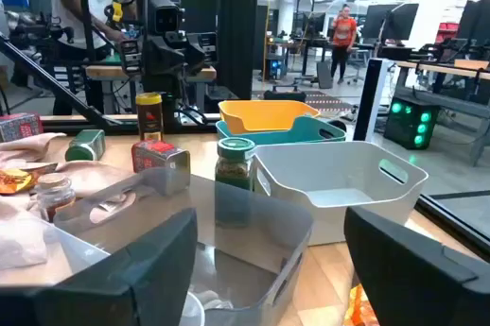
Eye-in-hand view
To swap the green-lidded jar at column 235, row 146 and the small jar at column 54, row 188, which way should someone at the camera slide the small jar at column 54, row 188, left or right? right
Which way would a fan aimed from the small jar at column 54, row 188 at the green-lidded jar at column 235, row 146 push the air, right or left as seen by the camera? right
